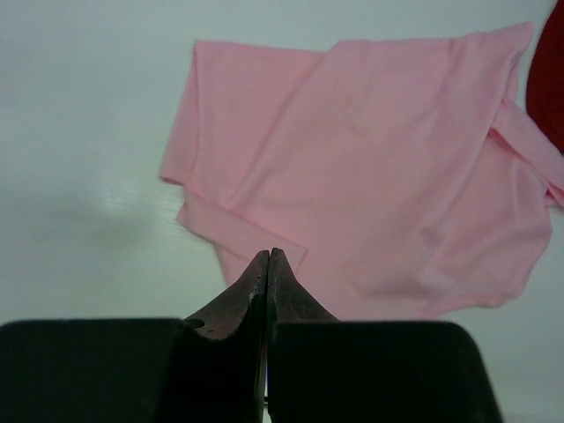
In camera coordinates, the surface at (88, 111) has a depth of 399 mm.
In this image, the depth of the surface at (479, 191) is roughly 415 mm.
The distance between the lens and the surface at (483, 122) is 429 mm.
